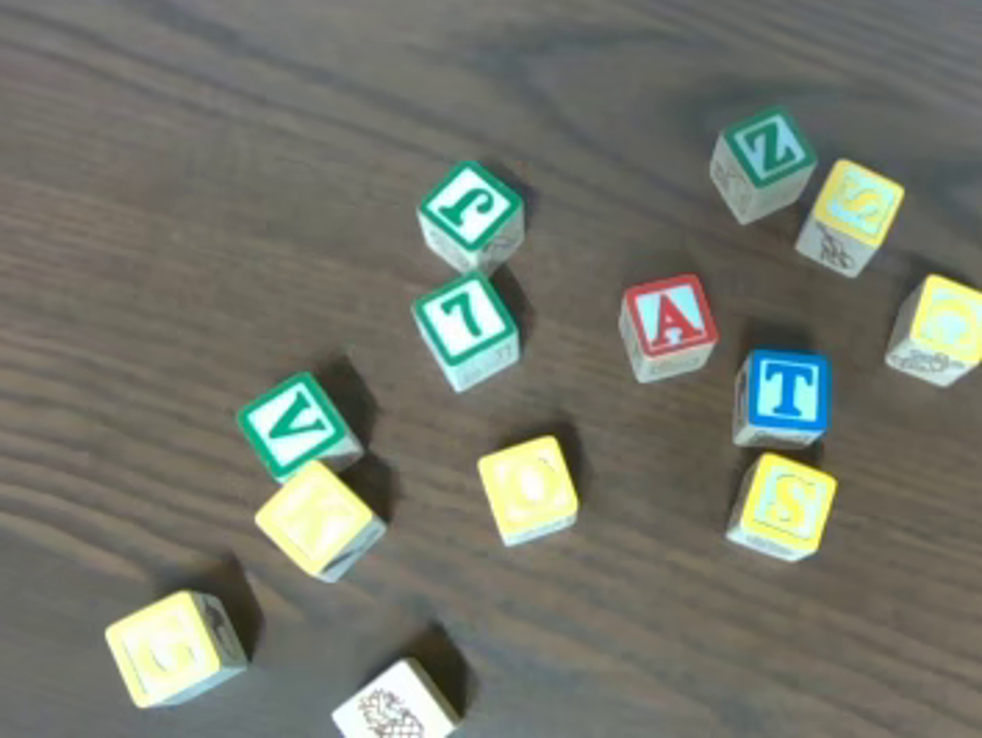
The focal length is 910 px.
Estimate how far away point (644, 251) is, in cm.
37.8
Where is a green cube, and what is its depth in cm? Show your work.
Position in the image: (292, 423)
Endpoints: (261, 460), (335, 411)
Span in pixels = √((335 - 261)² + (460 - 411)²) = 89 px
True span ≈ 3.1 cm
Distance = focal length · true span / span in pixels = 910 · 3.1 / 89 = 31.7 cm
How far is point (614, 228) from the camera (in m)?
0.379
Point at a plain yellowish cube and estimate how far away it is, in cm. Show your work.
Position in the image: (323, 525)
Endpoints: (288, 554), (351, 492)
Span in pixels = √((351 - 288)² + (554 - 492)²) = 88 px
True span ≈ 3.0 cm
Distance = focal length · true span / span in pixels = 910 · 3.0 / 88 = 31.0 cm
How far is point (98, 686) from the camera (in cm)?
32.6
